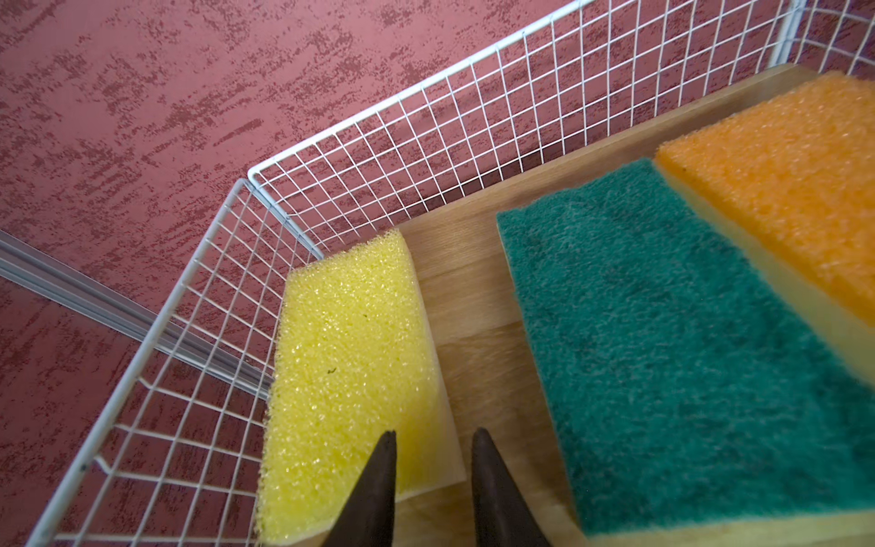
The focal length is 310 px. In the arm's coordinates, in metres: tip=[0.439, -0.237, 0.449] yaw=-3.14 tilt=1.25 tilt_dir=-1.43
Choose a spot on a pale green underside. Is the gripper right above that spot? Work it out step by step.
Pale green underside: pixel (662, 355)
Going straight down, the gripper lands at: (442, 458)
Offset right in the picture ~ 0.070 m
Offset up in the picture ~ 0.016 m
Picture right, in the arm's axes = (cos(yaw), sin(yaw)) = (cos(-3.14), sin(-3.14)) = (-1.000, -0.002)
Picture up, in the arm's axes = (-sin(yaw), cos(yaw)) = (0.002, -1.000)
Move = offset right * picture right + offset up * picture up = 0.070 * (-1.000, -0.002) + 0.016 * (0.002, -1.000) = (-0.070, -0.016) m
New position = tip + move = (0.439, -0.237) + (-0.070, -0.016) = (0.369, -0.253) m
Distance to move = sqrt((-0.070)**2 + (-0.016)**2) = 0.072 m
Lined up (within 0.02 m)? 0.072 >= 0.02, so no
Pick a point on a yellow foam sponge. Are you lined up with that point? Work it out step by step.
Yellow foam sponge: pixel (350, 369)
Going straight down, the gripper lands at: (442, 458)
Offset right in the picture ~ -0.036 m
Offset up in the picture ~ 0.032 m
Picture right, in the arm's axes = (cos(yaw), sin(yaw)) = (cos(-3.14), sin(-3.14)) = (-1.000, -0.002)
Picture up, in the arm's axes = (-sin(yaw), cos(yaw)) = (0.002, -1.000)
Move = offset right * picture right + offset up * picture up = -0.036 * (-1.000, -0.002) + 0.032 * (0.002, -1.000) = (0.036, -0.032) m
New position = tip + move = (0.439, -0.237) + (0.036, -0.032) = (0.475, -0.269) m
Distance to move = sqrt(0.036**2 + (-0.032)**2) = 0.048 m
Lined up (within 0.02 m)? 0.048 >= 0.02, so no
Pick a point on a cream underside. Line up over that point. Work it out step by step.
Cream underside: pixel (795, 281)
Going straight down, the gripper lands at: (442, 458)
Offset right in the picture ~ 0.114 m
Offset up in the picture ~ 0.033 m
Picture right, in the arm's axes = (cos(yaw), sin(yaw)) = (cos(-3.14), sin(-3.14)) = (-1.000, -0.002)
Picture up, in the arm's axes = (-sin(yaw), cos(yaw)) = (0.002, -1.000)
Move = offset right * picture right + offset up * picture up = 0.114 * (-1.000, -0.002) + 0.033 * (0.002, -1.000) = (-0.114, -0.033) m
New position = tip + move = (0.439, -0.237) + (-0.114, -0.033) = (0.325, -0.270) m
Distance to move = sqrt((-0.114)**2 + (-0.033)**2) = 0.119 m
Already lined up (within 0.02 m)? 0.119 >= 0.02, so no
